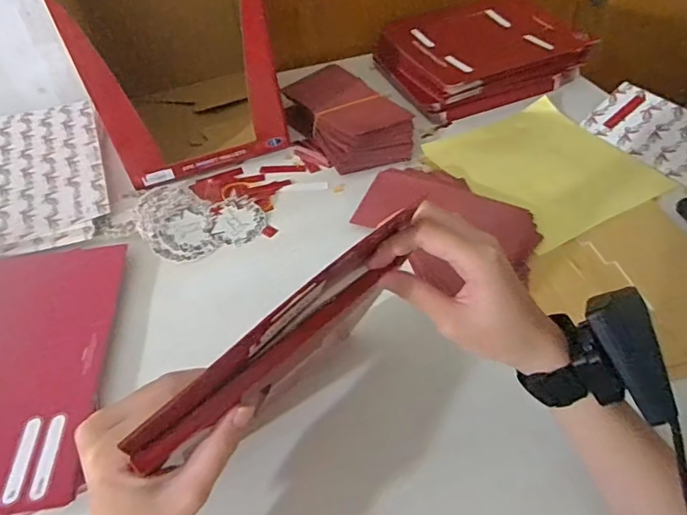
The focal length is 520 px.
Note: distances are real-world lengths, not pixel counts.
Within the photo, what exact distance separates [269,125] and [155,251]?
0.206 m

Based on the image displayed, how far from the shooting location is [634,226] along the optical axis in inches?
22.24

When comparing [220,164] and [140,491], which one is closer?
[140,491]

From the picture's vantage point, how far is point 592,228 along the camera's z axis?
559 mm

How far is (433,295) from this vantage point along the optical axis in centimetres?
31.9

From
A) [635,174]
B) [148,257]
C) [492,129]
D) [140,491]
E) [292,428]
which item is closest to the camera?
[140,491]

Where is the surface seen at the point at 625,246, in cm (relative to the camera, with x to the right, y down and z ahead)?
(29.5, -1.3, 54.7)

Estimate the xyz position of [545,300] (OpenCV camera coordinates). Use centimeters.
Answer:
(19.6, 4.0, 51.2)

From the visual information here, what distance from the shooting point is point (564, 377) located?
316 mm

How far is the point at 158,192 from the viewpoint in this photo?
0.630m

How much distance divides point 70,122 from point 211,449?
0.615m

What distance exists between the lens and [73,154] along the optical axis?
0.675 m

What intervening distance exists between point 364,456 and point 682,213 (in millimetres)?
435

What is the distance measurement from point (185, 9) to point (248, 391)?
627 millimetres

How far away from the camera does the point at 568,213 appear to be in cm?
57.6

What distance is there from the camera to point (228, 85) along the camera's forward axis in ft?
2.519

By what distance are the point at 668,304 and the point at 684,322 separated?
0.023 m

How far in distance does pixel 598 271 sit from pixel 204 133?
0.532 meters

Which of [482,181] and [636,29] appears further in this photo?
[636,29]

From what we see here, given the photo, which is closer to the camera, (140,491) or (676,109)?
(140,491)

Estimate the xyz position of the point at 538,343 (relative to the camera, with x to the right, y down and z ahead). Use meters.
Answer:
(0.115, 0.050, 0.313)

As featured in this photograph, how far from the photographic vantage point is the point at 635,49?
3.988ft

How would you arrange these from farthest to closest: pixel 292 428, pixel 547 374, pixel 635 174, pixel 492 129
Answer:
pixel 492 129
pixel 635 174
pixel 292 428
pixel 547 374
